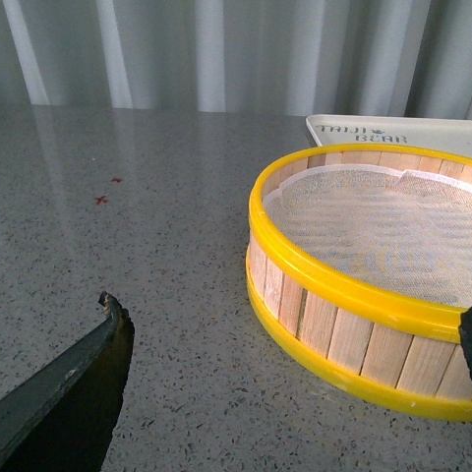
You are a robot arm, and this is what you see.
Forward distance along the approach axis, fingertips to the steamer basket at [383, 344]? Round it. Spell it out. six centimetres
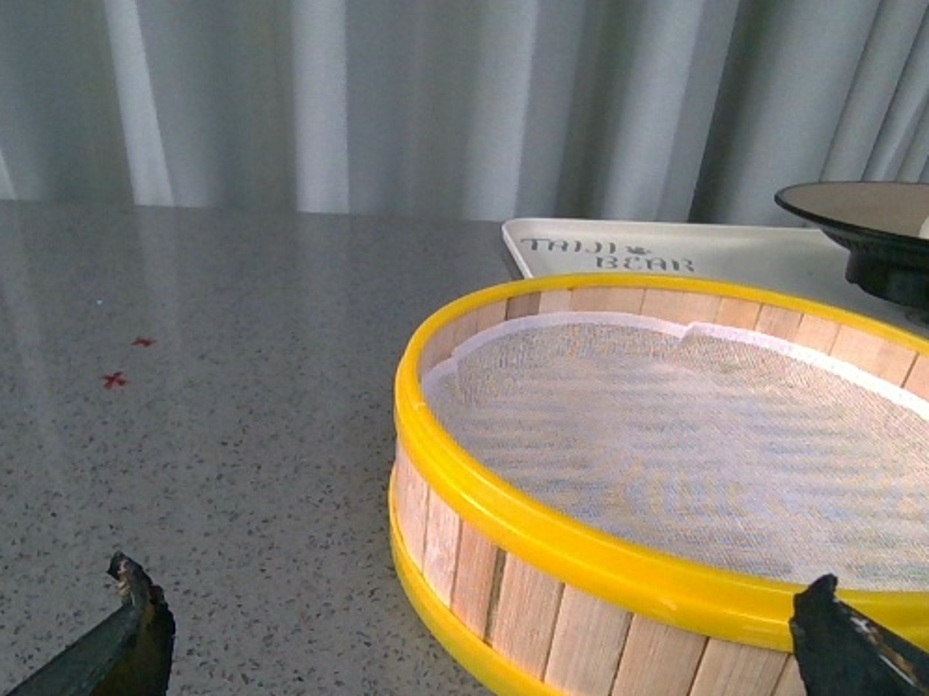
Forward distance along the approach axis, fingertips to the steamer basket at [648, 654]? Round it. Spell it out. six centimetres
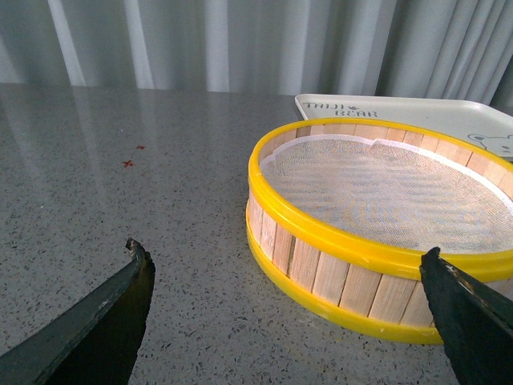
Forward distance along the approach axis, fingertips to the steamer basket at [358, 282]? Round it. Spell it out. six centimetres
